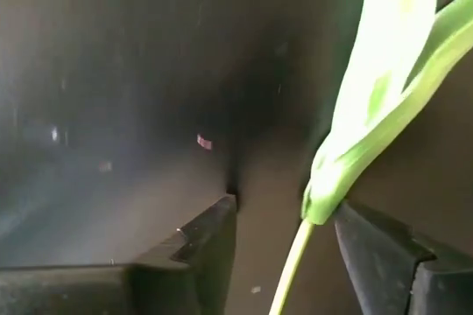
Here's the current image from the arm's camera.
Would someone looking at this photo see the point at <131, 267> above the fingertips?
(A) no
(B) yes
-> A
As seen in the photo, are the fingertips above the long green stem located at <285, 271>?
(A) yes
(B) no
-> A
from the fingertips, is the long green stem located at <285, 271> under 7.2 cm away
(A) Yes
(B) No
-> A
